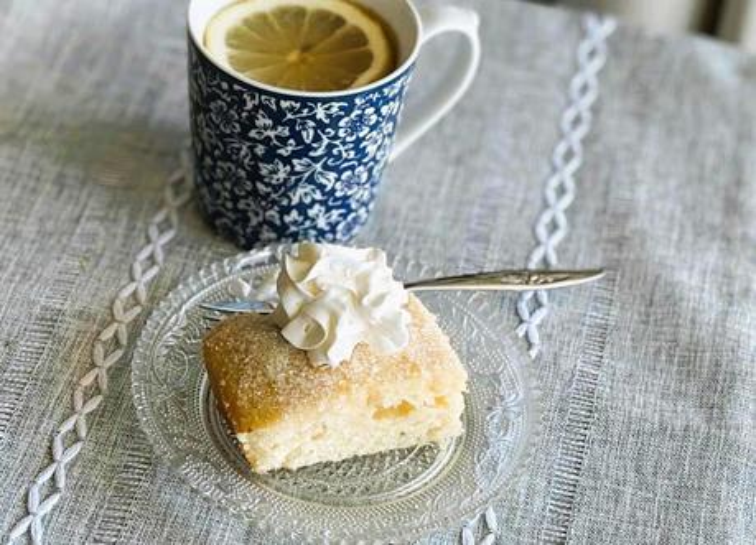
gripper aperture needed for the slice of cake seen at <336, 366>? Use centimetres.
9.2
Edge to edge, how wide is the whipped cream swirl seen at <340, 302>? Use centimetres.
5.1
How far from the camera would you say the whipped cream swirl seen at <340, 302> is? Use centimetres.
67.4
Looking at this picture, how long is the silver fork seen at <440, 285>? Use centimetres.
16.2
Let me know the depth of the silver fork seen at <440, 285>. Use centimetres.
72.6
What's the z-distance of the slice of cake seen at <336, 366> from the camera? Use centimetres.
66.0
